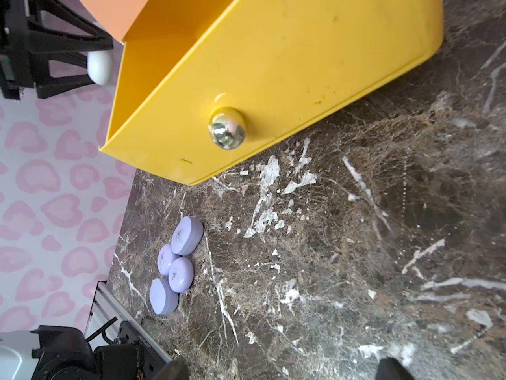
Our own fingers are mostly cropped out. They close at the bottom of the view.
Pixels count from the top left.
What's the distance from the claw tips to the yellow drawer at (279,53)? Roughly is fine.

~13 cm

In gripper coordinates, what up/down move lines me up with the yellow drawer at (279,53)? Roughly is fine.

up: 10 cm

